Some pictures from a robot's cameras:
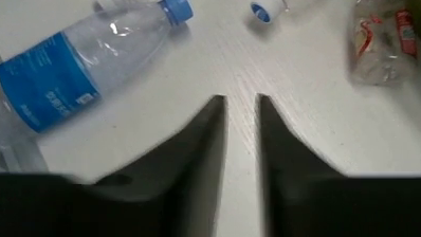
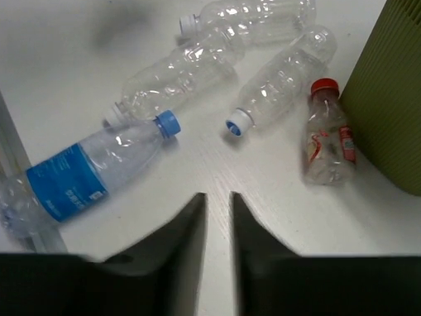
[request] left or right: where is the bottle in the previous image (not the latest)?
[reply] left
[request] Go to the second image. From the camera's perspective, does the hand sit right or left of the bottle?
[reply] right
